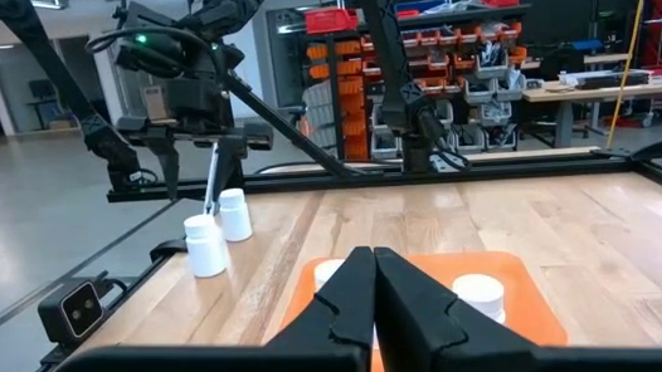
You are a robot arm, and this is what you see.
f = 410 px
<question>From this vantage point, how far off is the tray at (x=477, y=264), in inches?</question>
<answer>14.8 inches.</answer>
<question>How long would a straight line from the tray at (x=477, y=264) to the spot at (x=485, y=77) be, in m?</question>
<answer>About 2.114 metres.</answer>
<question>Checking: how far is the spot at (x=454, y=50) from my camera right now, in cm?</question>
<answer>That's 230.9 centimetres.</answer>
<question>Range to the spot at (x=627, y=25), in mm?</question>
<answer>The spot at (x=627, y=25) sits about 3525 millimetres away.</answer>
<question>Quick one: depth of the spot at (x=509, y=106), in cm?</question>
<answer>About 233.1 centimetres.</answer>
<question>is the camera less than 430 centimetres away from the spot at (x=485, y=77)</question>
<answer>Yes</answer>
